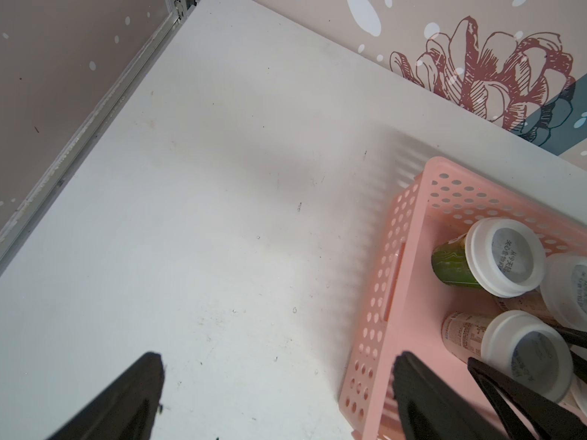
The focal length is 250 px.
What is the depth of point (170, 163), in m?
0.293
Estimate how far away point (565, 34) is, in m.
0.290
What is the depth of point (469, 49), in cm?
33.3
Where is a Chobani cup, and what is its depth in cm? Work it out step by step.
Pixel: (511, 341)
Endpoints: (499, 370), (525, 312)
Size in pixels = √((525 − 499)² + (370 − 312)²) = 64 px
Real size ≈ 5.1 cm
Distance from the camera = focal length × real size ÷ size in pixels = 250 × 5.1 ÷ 64 = 19.9 cm
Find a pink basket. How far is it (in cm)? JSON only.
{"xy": [463, 195], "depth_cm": 27.3}
